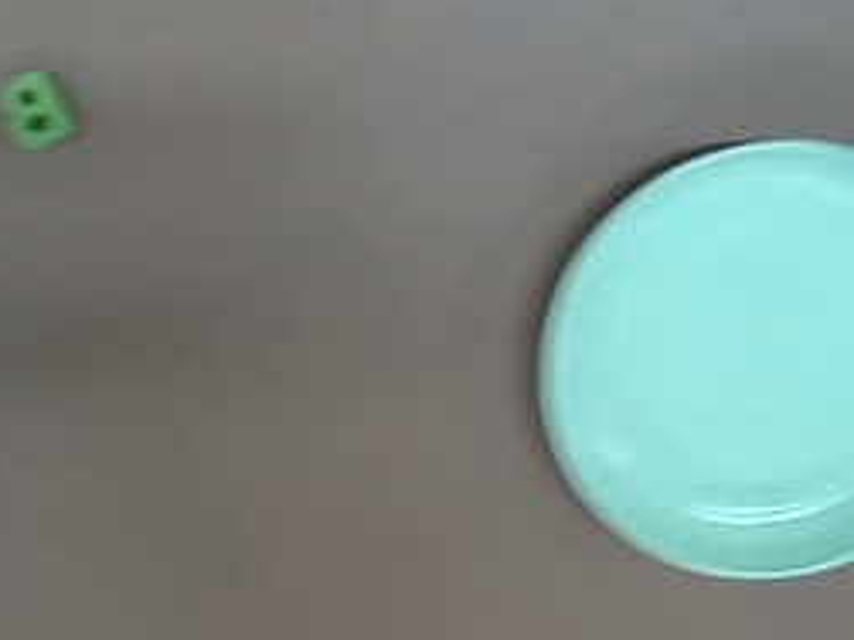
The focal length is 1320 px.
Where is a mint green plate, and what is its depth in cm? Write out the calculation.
Location: (777, 328)
Endpoints: (774, 144), (774, 577)
Size in the image = 577 - 144 = 433 px
True size ~ 19.5 cm
Depth = focal length * true size / size in the image = 1320 * 19.5 / 433 = 59.4 cm
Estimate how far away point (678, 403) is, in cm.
59.5
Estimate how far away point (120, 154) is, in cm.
57.9
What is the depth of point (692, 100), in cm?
57.5
